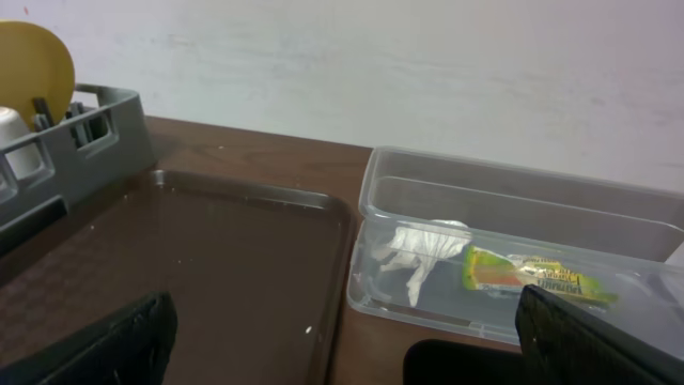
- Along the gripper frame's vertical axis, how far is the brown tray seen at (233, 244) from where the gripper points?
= 5.2 in down
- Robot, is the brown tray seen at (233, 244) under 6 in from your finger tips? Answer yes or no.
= no
